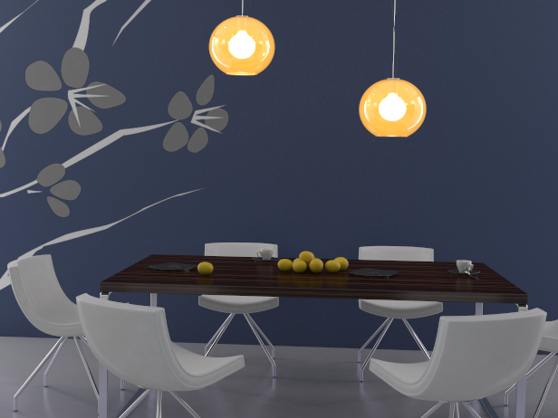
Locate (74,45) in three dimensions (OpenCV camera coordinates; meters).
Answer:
(-1.52, -1.22, 5.95)

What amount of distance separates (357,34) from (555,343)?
2.70 m

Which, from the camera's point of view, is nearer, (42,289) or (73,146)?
(42,289)

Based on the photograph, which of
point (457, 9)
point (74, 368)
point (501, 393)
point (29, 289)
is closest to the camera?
point (29, 289)

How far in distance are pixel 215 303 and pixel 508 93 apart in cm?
259

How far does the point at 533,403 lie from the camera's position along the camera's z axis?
470 cm

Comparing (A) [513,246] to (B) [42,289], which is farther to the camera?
(A) [513,246]

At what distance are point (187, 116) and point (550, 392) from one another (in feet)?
10.2

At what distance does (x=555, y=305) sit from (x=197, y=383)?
134 inches

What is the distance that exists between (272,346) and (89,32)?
2668 millimetres

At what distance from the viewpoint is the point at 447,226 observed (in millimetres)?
5852

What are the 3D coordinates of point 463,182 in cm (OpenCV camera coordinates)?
(133, -19, 583)

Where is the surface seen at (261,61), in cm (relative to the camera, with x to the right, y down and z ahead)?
(-9, -79, 425)

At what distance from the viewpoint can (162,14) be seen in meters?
5.89

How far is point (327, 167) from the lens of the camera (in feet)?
19.3

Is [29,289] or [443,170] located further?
[443,170]

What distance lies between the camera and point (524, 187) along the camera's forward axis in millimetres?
5801

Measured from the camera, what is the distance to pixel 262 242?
5.95m

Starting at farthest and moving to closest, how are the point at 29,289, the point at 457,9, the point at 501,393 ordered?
the point at 457,9 > the point at 501,393 > the point at 29,289

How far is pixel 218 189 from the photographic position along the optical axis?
19.5 ft

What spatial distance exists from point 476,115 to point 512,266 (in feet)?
3.68

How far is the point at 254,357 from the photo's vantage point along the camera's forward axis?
5.63 meters

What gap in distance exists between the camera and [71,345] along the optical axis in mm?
5896
